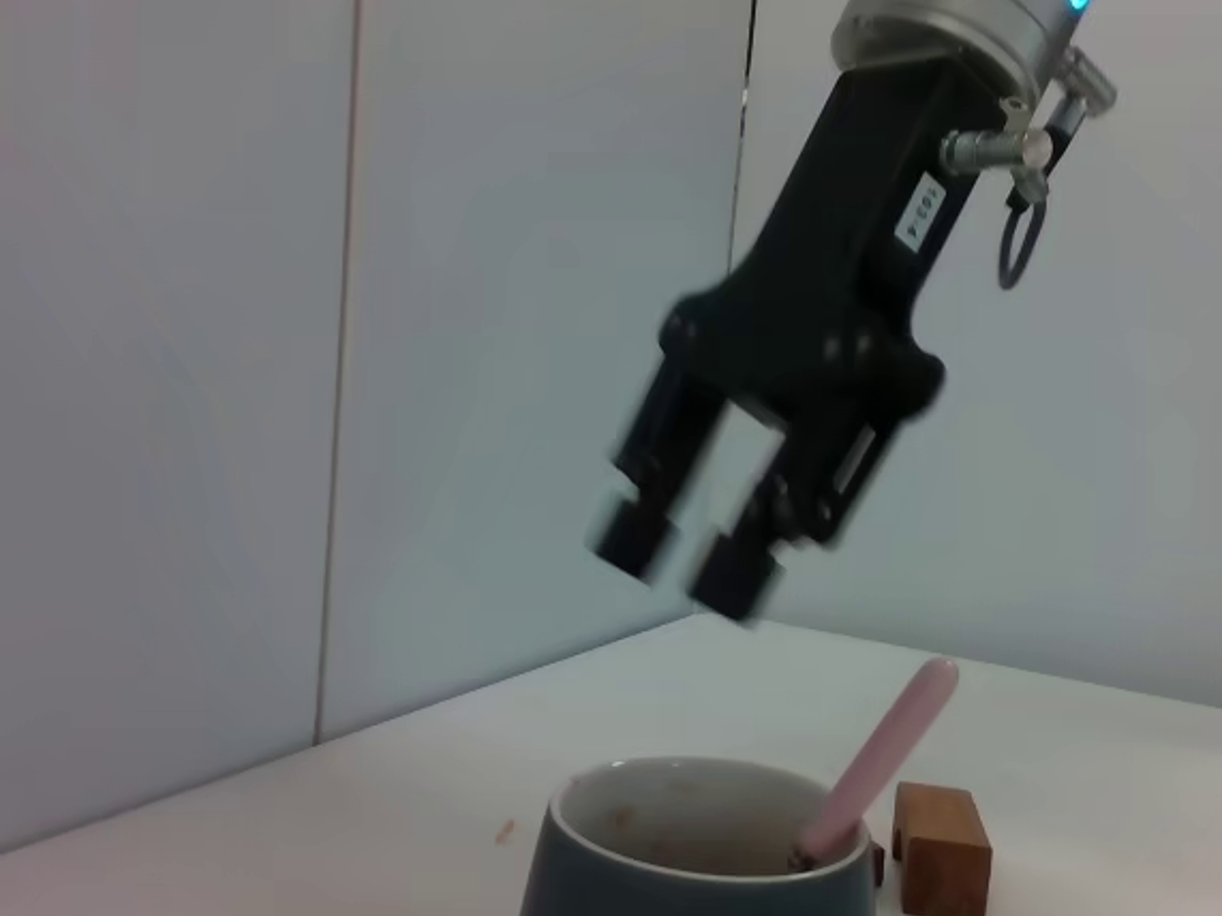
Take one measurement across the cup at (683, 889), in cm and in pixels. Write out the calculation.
Real size ≈ 8.2 cm
Edge pixels: (525, 889), (874, 889)
Size in the image = 874 − 525 = 349 px
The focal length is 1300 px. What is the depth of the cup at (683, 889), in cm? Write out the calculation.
Depth = focal length × real size ÷ size in the image = 1300 × 8.2 ÷ 349 = 30.5 cm
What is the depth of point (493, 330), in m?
0.672
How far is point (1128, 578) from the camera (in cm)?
84.2
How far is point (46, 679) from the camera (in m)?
0.467
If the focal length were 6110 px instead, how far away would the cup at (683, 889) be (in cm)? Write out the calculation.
Depth = focal length × real size ÷ size in the image = 6110 × 8.2 ÷ 349 = 143.6 cm
